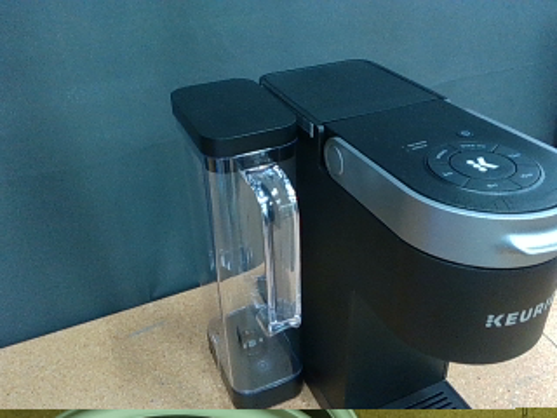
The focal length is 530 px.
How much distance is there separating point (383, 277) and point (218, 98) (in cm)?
20.2

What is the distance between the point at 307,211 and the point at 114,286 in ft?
1.102

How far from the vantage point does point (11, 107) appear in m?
0.533

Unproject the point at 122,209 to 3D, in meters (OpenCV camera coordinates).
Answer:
(-0.194, 0.002, 0.629)

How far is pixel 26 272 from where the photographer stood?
1.999 ft

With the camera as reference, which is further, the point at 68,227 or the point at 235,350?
the point at 68,227

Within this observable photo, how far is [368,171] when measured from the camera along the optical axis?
1.112ft

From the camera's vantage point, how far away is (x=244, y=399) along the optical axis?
529 mm

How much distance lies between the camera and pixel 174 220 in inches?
26.17

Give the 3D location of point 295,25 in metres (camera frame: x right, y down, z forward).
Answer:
(0.009, -0.218, 0.637)

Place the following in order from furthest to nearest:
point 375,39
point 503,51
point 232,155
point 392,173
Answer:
point 503,51 > point 375,39 > point 232,155 > point 392,173

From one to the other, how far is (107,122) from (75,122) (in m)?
0.031

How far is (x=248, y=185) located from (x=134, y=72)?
0.866 feet

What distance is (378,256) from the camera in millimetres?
353

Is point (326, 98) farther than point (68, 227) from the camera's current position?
No

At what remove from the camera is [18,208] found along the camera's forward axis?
1.891 ft

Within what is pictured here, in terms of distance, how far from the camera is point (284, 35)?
63.6 cm

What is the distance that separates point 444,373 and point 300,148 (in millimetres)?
273

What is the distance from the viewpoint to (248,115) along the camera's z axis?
0.408 metres

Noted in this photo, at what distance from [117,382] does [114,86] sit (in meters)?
0.316

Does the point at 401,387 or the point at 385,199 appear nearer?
the point at 385,199

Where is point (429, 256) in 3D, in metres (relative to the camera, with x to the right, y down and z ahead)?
(0.082, 0.028, 0.310)

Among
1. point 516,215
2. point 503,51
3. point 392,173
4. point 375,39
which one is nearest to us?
point 516,215
